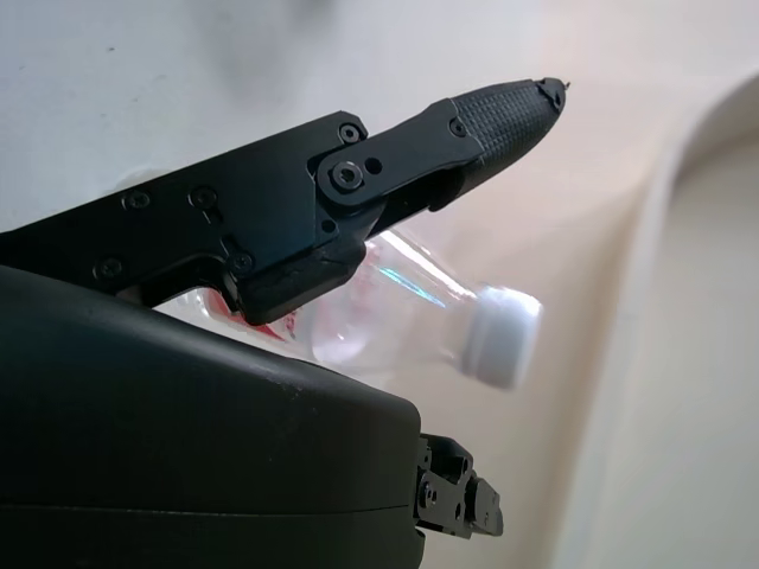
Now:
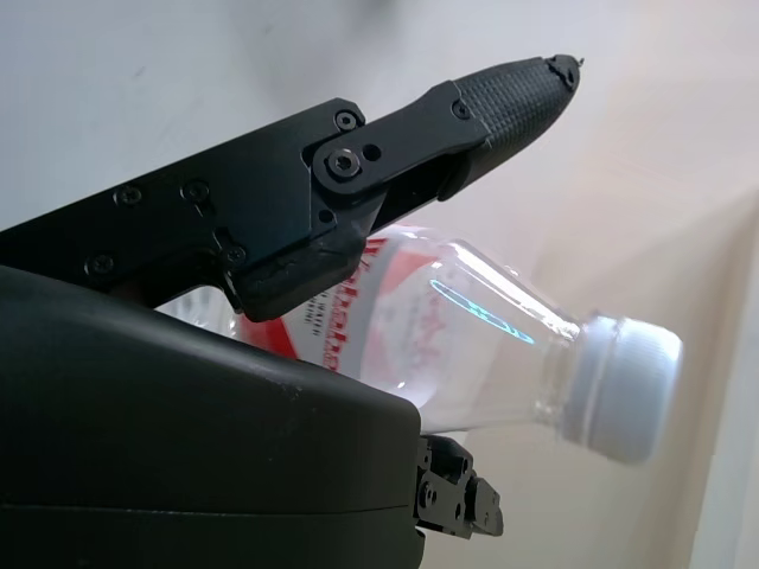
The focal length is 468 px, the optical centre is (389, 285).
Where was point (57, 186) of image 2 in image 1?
[38, 152]
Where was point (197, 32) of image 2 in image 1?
[159, 17]
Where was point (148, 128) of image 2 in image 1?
[117, 103]
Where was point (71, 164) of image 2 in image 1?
[50, 132]
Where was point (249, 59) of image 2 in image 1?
[204, 45]
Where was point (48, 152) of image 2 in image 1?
[29, 120]
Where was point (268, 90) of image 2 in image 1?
[220, 74]
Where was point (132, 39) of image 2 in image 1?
[102, 21]
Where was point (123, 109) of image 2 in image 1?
[95, 85]
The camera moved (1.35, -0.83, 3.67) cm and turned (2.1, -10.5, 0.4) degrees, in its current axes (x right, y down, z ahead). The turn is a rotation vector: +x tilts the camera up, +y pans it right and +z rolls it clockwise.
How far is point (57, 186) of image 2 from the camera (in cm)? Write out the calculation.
In image 1: (38, 152)
Lens distortion: small
Corrected for the turn = (38, 152) rotated by (-2.1, 10.5, -0.4) degrees = (159, 185)
Parallax in x = 159 − 57 = 102 px
Pixels from centre = 159 − 389 = -230 px
Depth = (focal length × move right − pixels from centre × move ahead) ÷ parallax = (468 × 1.35 − (-230) × 3.67) ÷ 102 = (631.8 − (-844.1)) ÷ 102 = 1475.9 ÷ 102 = 14.5 cm
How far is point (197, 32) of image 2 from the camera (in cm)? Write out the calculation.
In image 1: (159, 17)
Lens distortion: small
Corrected for the turn = (159, 17) rotated by (-2.1, 10.5, -0.4) degrees = (259, 58)
Parallax in x = 259 − 197 = 62 px
Pixels from centre = 259 − 389 = -130 px
Depth = (focal length × move right − pixels from centre × move ahead) ÷ parallax = (468 × 1.35 − (-130) × 3.67) ÷ 62 = (631.8 − (-477.1)) ÷ 62 = 1108.9 ÷ 62 = 17.9 cm
